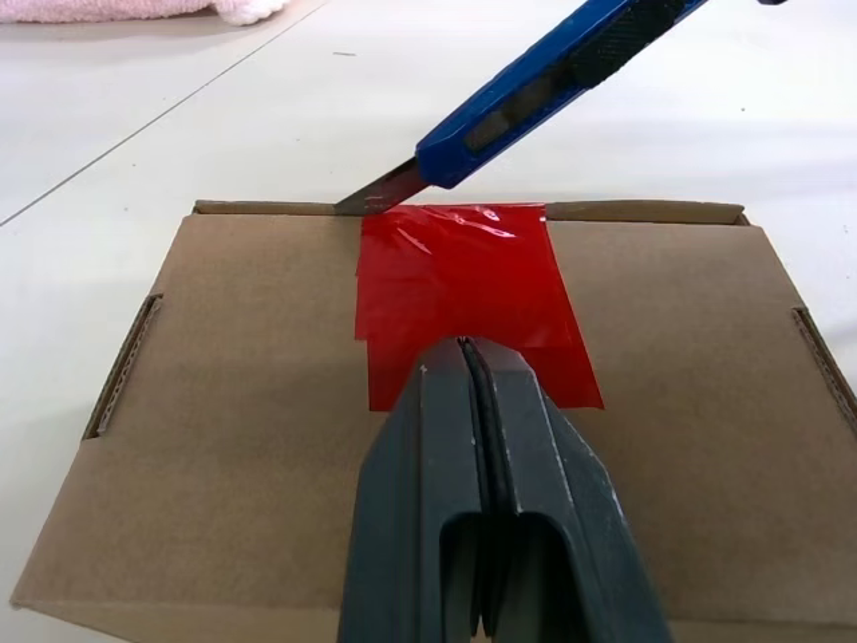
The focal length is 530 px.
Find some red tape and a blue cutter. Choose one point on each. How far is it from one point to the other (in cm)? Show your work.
Red tape: pixel (445, 271), depth ≈ 12.4 cm
Blue cutter: pixel (591, 46), depth ≈ 9.6 cm
Difference in the image plane ≈ 4.7 cm
Depth difference = 12.4 - 9.6 = 2.8 cm
Distance = √(difference in the image plane² + depth difference²) = √(4.7² + 2.8²) = 5.5 cm
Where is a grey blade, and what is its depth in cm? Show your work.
Location: (399, 184)
Edges: (348, 215), (418, 173)
Size in the image = √((418 - 348)² + (215 - 173)²) = 82 px
Physical size ≈ 2.1 cm
Depth = focal length · physical size / size in the image = 530 · 2.1 / 82 = 13.6 cm
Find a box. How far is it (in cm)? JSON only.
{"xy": [197, 525], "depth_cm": 8.5}
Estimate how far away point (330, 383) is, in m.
0.105
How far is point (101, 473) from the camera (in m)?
0.091
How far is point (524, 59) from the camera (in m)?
0.103
